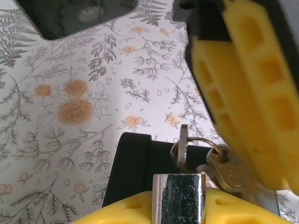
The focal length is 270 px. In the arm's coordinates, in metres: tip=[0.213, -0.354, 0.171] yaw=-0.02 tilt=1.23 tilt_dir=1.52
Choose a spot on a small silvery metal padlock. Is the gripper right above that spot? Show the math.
Small silvery metal padlock: at (179, 212)
Where the gripper would land: (176, 203)
Gap right in the image ≈ -0.001 m
Gap up in the image ≈ -0.012 m
Image right, in the arm's axes = (cos(yaw), sin(yaw)) = (cos(-0.02), sin(-0.02)) = (1.000, -0.020)
Image up, in the arm's axes = (-sin(yaw), cos(yaw)) = (0.020, 1.000)
Move = gap right × image right + gap up × image up = -0.001 × (1.000, -0.020) + (-0.012) × (0.020, 1.000) = (-0.001, -0.012) m
Goal = tip + move = (0.213, -0.354) + (-0.001, -0.012) = (0.212, -0.366) m
Distance to move = √((-0.001)² + (-0.012)²) = 0.012 m
Lined up (within 0.02 m)? 0.012 < 0.02, so yes
